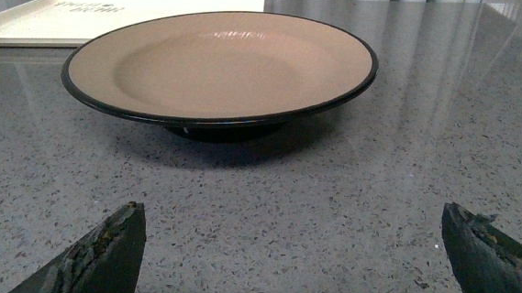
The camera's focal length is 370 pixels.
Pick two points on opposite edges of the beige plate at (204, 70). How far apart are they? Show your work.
Physical size ~ 21.4 cm
Opposite edges: (63, 69), (376, 69)
Size in the image = 376 - 63 = 313 px
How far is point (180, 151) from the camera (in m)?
0.244
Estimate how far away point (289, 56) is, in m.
0.328
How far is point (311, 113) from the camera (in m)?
0.204
